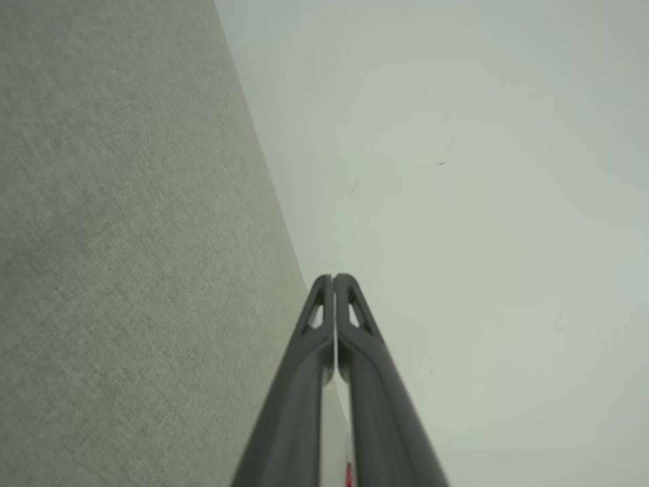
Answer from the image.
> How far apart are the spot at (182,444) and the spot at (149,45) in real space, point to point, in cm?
22.4 centimetres
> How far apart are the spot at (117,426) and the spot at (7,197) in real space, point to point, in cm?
10.3 centimetres
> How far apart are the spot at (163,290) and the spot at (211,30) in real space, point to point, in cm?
23.5 centimetres
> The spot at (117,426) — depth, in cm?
14.4 centimetres
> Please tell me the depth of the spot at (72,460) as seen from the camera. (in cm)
12.6 centimetres
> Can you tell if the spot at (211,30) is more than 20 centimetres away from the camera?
yes
